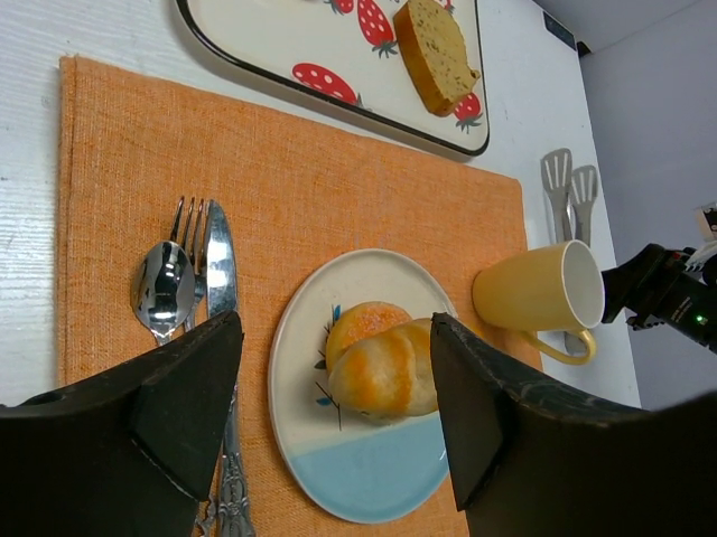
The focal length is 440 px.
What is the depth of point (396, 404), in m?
0.271
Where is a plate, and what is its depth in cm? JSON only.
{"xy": [370, 476], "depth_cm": 32.9}
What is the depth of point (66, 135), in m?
0.232
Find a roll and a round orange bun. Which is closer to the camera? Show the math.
Roll: at (396, 369), depth ≈ 27.1 cm
Round orange bun: at (361, 326), depth ≈ 31.0 cm
Depths: 27.1 < 31.0
Closer: roll
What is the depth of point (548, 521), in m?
0.067
